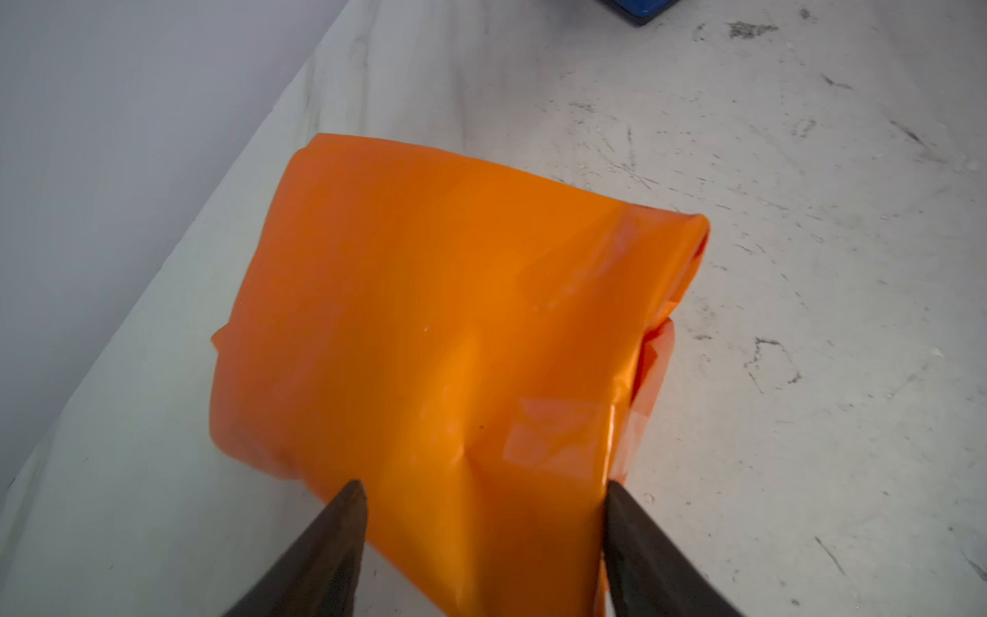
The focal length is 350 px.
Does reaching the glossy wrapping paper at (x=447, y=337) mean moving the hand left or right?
Left

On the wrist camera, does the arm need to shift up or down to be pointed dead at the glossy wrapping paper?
Up

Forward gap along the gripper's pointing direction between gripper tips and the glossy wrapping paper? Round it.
Approx. 4 cm

